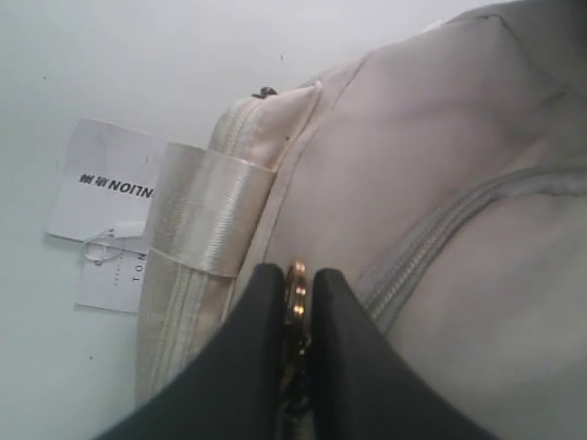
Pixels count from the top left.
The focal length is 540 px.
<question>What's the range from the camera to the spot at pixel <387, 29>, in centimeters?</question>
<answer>34.0</answer>
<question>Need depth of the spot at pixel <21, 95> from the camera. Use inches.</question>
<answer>12.0</answer>
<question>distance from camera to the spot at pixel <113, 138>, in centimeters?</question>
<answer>31.0</answer>
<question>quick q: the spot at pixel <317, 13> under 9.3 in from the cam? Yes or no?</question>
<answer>No</answer>
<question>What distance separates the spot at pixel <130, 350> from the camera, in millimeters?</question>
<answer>308</answer>
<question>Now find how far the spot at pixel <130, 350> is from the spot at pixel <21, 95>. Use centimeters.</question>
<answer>15.6</answer>
